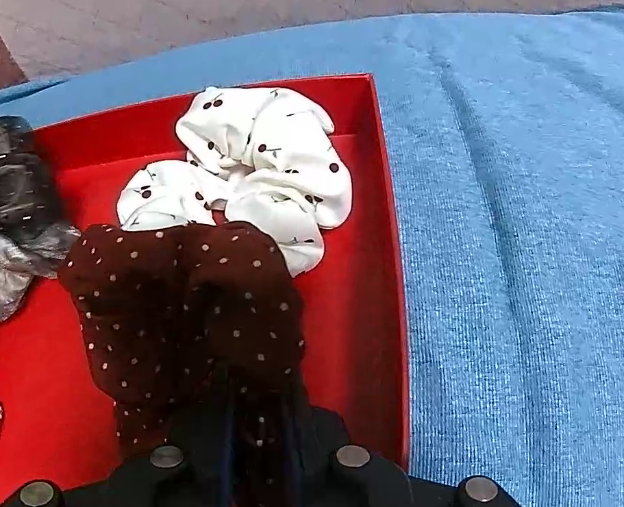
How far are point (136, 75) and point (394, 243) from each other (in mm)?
250

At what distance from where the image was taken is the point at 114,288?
9.2 cm

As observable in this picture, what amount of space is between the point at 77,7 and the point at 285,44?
17.4 cm

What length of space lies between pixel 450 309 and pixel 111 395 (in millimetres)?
117

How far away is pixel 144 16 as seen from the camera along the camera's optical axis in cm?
27.1

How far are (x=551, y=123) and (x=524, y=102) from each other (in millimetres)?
20

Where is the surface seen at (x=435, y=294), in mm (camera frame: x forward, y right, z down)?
(152, 46, 15)

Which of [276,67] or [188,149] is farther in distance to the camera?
[276,67]

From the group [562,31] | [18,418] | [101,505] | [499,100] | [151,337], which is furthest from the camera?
[562,31]

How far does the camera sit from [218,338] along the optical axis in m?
0.096

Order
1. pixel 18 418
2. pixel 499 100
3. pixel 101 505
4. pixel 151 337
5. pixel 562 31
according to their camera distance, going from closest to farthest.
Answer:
1. pixel 101 505
2. pixel 151 337
3. pixel 18 418
4. pixel 499 100
5. pixel 562 31

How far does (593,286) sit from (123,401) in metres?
0.173

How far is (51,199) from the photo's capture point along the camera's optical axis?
0.155 meters

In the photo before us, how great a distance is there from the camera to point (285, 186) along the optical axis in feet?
0.465

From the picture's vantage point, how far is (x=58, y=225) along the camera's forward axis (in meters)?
0.158

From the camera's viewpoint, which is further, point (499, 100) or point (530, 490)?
point (499, 100)

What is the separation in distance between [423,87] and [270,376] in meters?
0.179

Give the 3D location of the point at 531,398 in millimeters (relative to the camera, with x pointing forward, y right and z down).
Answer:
(130, 80, 50)

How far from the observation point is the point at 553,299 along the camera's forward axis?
144 millimetres

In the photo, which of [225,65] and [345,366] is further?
[225,65]

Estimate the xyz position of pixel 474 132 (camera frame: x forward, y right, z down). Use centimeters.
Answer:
(18.9, 8.0, -5.8)

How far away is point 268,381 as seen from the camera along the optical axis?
0.325 ft

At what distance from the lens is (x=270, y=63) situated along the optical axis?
24.9 centimetres
